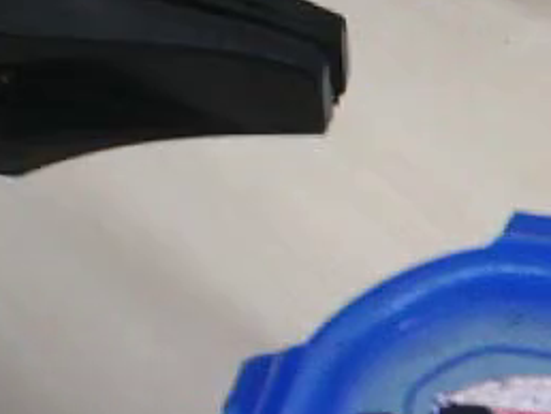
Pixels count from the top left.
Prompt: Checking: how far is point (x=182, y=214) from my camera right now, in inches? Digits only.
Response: 16.0

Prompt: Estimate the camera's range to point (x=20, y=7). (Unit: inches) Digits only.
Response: 7.2

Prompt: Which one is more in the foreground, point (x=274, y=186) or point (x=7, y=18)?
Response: point (x=7, y=18)

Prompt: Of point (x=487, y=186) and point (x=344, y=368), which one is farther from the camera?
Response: point (x=487, y=186)

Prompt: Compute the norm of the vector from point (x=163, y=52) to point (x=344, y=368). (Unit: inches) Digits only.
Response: 2.7

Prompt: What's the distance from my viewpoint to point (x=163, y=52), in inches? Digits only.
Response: 7.1

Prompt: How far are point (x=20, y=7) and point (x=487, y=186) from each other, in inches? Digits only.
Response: 9.2

